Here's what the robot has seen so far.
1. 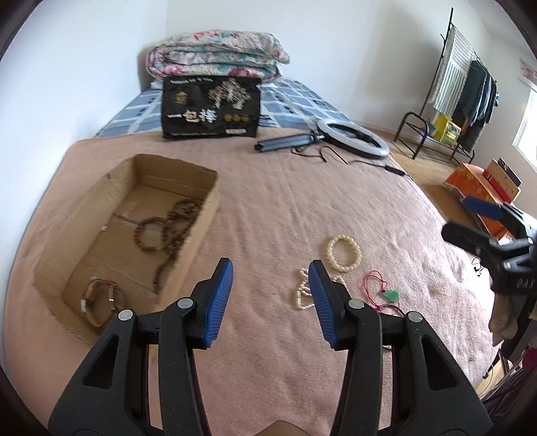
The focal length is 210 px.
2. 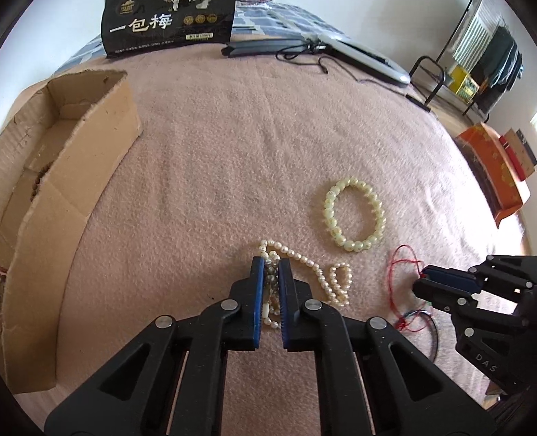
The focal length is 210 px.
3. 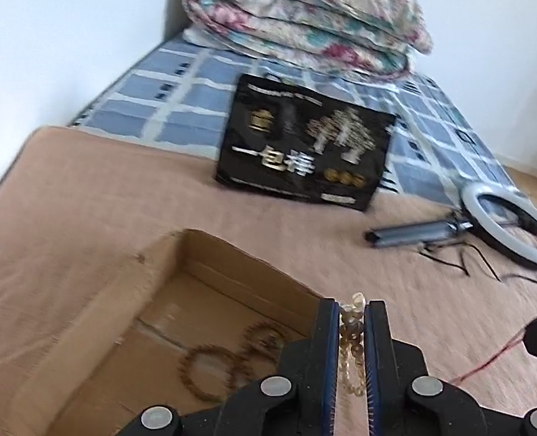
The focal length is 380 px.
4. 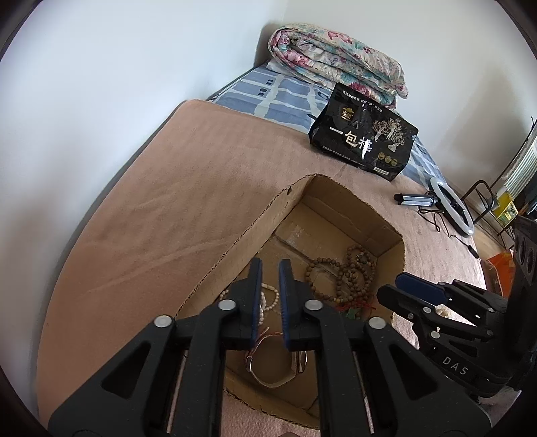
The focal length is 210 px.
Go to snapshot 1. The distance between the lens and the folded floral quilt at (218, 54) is 792 mm.
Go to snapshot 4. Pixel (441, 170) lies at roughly 1488 mm from the camera.
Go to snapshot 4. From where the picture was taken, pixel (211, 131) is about 364 mm away.
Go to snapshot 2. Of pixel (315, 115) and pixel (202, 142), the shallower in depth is pixel (202, 142).
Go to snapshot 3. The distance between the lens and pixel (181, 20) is 1132 mm.
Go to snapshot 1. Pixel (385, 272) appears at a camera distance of 271 mm.
